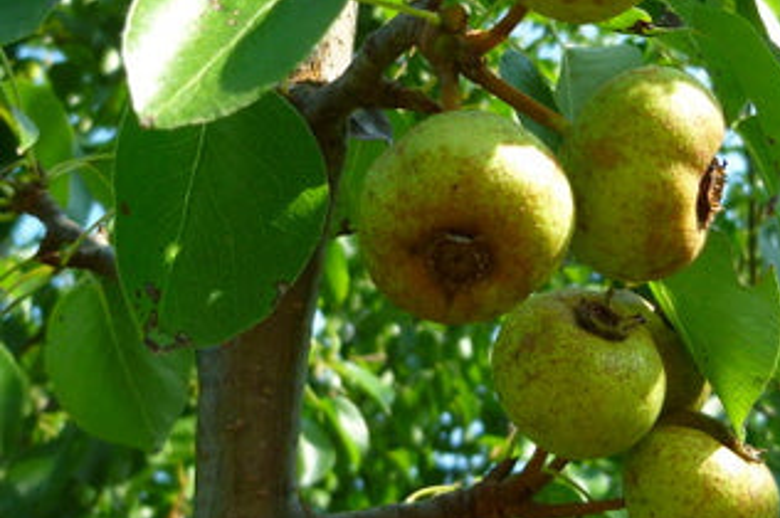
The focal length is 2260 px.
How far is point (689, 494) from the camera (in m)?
0.60
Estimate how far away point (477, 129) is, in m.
0.53
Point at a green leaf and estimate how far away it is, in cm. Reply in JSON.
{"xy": [215, 220], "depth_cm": 54.7}
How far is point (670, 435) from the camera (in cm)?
61.7
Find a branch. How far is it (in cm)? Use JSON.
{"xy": [455, 509], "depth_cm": 62.6}
